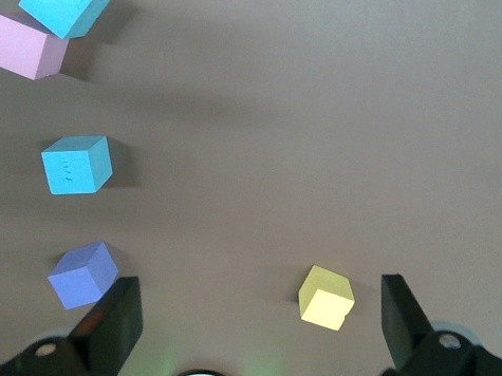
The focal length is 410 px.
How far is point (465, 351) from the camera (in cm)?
10.0
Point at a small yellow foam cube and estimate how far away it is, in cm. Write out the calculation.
Pixel: (324, 295)
Edge pixels: (301, 289), (351, 309)
Size in the image = sqrt((351 - 301)^2 + (309 - 289)^2) = 54 px
Actual size ≈ 8.2 cm
Distance from the camera = focal length * actual size / size in the image = 410 * 8.2 / 54 = 62.3 cm
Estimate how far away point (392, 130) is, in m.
0.583
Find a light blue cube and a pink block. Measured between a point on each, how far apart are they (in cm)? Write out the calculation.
Light blue cube: at (78, 168), depth ≈ 51.8 cm
Pink block: at (22, 47), depth ≈ 46.8 cm
Gap in the image plane ≈ 15.0 cm
Depth gap = 51.8 - 46.8 = 5.0 cm
Distance = sqrt(gap in the image plane^2 + depth gap^2) = sqrt(15.0^2 + 5.0^2) = 15.8 cm
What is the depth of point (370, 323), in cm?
68.7
